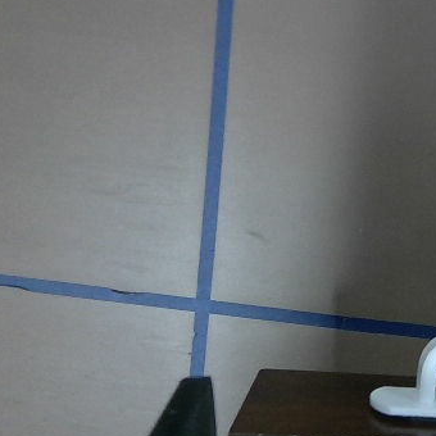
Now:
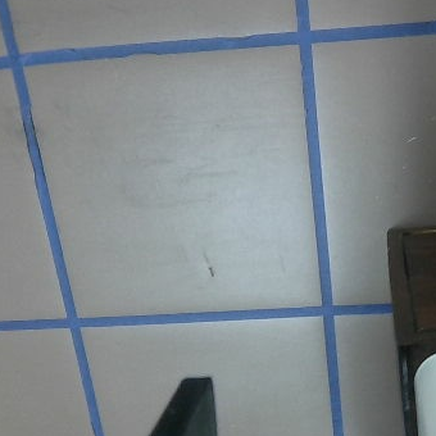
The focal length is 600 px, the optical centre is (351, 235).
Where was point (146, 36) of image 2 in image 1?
[21, 273]
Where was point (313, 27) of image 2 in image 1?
[213, 300]
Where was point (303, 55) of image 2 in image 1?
[197, 325]
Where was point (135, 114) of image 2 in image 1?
out of view
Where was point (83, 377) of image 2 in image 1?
out of view
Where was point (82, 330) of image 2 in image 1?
out of view
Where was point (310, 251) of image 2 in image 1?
out of view
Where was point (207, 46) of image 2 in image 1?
[89, 296]
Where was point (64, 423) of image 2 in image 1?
out of view
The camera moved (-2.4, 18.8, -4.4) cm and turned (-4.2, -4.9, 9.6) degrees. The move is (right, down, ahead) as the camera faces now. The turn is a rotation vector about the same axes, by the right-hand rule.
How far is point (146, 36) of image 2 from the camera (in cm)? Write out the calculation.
Match in image 1: (21, 273)
Lens distortion: small
Corrected for the turn = (21, 273) rotated by (4.2, 4.9, -9.6) degrees = (93, 276)
Disparity in y = 276 − 36 = 240 px
Pixels from centre = 276 − 235 = 41 px
Depth = (focal length × move down − pixels from centre × move ahead) / disparity = (600 × 18.8 − 41 × (-4.4)) / 240 = (11280 − (-180.4)) / 240 = 11460.4 / 240 = 47.8 cm
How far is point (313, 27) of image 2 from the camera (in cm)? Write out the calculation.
Match in image 1: (213, 300)
Lens distortion: small
Corrected for the turn = (213, 300) rotated by (4.2, 4.9, -9.6) degrees = (275, 273)
Disparity in y = 273 − 27 = 246 px
Pixels from centre = 273 − 235 = 38 px
Depth = (focal length × move down − pixels from centre × move ahead) / disparity = (600 × 18.8 − 38 × (-4.4)) / 246 = (11280 − (-167.2)) / 246 = 11447.2 / 246 = 46.5 cm
